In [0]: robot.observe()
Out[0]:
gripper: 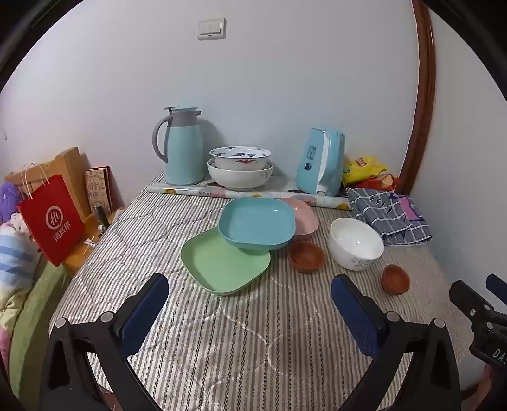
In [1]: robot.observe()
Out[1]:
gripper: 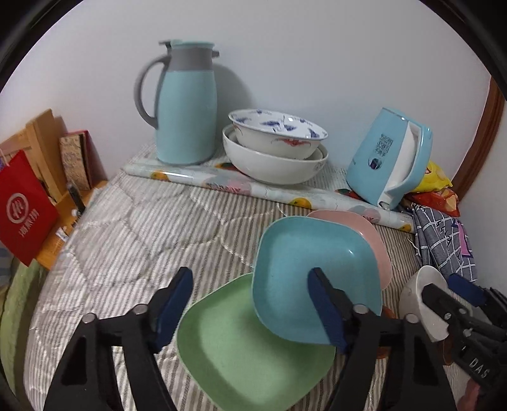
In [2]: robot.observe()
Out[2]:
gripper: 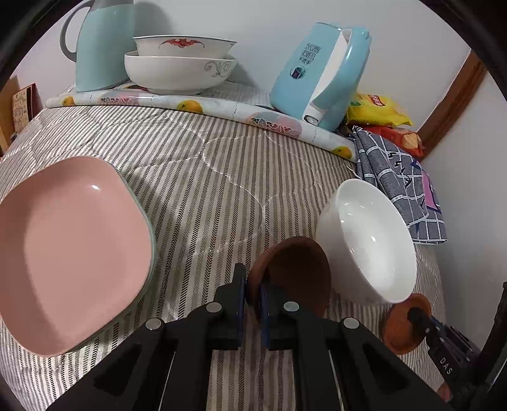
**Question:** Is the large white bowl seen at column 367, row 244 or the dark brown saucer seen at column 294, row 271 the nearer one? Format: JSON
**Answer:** {"answer": "dark brown saucer"}

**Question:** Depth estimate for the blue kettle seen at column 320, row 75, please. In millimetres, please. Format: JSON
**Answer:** {"answer_mm": 222}

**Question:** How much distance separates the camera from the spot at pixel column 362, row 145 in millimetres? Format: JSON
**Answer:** {"answer_mm": 259}

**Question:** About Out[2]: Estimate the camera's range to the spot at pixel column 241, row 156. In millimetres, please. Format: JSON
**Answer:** {"answer_mm": 223}

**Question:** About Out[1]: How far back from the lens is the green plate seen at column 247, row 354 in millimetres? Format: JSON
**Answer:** {"answer_mm": 168}

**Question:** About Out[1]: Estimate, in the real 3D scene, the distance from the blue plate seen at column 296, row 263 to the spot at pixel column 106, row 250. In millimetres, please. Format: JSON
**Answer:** {"answer_mm": 256}

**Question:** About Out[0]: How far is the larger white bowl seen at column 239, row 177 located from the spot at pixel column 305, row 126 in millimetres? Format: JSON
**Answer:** {"answer_mm": 309}

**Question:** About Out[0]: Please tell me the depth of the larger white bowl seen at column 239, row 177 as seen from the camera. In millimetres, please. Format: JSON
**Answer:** {"answer_mm": 489}

